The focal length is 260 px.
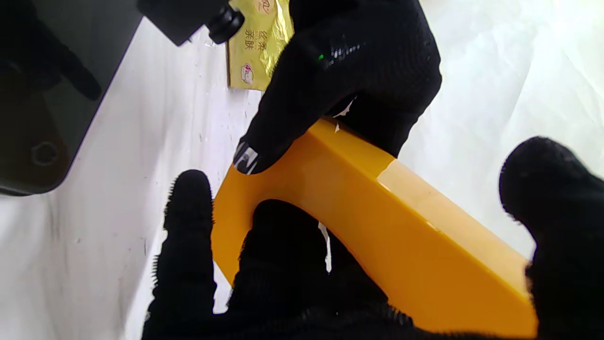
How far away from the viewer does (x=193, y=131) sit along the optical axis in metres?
0.295

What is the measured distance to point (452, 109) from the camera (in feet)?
2.186

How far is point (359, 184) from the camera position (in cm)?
10.1

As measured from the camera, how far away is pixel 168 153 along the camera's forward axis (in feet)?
0.837

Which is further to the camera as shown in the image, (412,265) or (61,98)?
(61,98)

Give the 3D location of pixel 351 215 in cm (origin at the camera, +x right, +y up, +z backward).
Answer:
(2.1, -1.8, -10.4)

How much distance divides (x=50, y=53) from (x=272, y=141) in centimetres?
11.9

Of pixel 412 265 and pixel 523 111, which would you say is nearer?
pixel 412 265

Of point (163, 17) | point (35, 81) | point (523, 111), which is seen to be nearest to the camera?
point (163, 17)

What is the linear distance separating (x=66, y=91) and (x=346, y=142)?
0.148m

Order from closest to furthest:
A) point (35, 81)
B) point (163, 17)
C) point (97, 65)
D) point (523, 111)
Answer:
point (163, 17) < point (35, 81) < point (97, 65) < point (523, 111)

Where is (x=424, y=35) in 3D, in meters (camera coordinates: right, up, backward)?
(0.055, 0.060, -0.113)

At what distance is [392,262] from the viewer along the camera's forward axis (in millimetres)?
98

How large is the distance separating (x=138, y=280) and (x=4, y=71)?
7.66 inches

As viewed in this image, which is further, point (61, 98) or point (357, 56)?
point (61, 98)

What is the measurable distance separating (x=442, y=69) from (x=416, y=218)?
0.777 meters

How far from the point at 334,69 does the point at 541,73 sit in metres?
0.893

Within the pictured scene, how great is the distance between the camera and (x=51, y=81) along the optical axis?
12.5cm

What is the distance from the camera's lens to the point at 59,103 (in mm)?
130

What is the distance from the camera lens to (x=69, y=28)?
13.1cm

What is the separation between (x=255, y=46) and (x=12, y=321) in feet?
1.082

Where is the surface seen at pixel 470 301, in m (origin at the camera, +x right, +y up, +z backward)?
(0.060, -0.046, -0.090)

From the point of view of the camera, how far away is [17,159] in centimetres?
11.5
